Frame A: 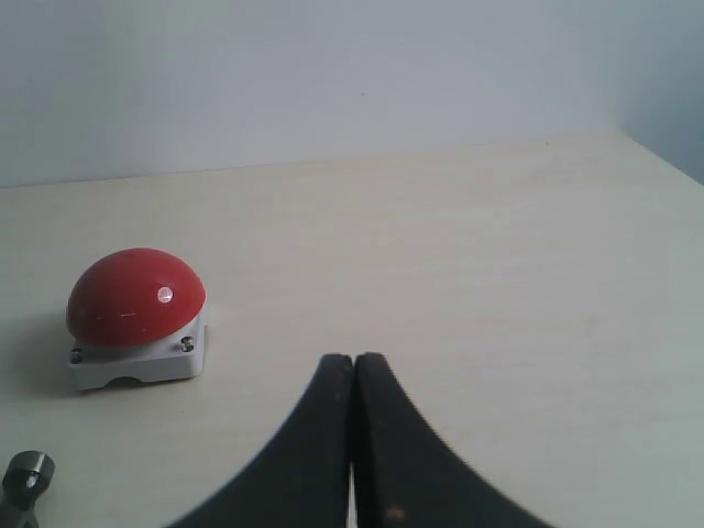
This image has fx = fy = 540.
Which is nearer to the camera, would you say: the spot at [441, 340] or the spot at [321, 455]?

The spot at [321, 455].

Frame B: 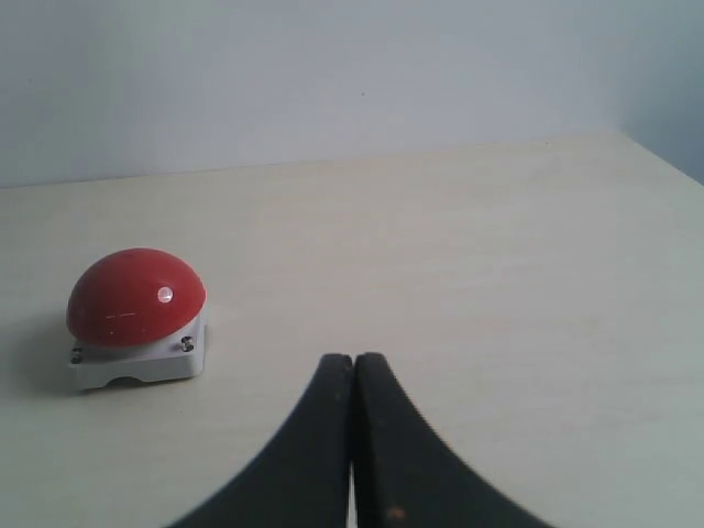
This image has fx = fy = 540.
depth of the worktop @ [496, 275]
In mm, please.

473 millimeters.

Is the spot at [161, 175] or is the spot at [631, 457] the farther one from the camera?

The spot at [161, 175].

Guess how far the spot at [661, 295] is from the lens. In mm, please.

443 millimeters.

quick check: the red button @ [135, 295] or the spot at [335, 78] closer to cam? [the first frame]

The red button @ [135, 295].

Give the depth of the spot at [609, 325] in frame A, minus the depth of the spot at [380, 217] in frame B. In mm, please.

-154 millimeters.

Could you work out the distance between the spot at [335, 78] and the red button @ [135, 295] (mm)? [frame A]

387 millimeters.

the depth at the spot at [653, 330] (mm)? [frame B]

408 millimeters.

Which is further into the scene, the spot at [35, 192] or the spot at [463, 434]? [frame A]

The spot at [35, 192].

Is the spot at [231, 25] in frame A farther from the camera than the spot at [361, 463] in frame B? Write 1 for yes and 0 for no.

1

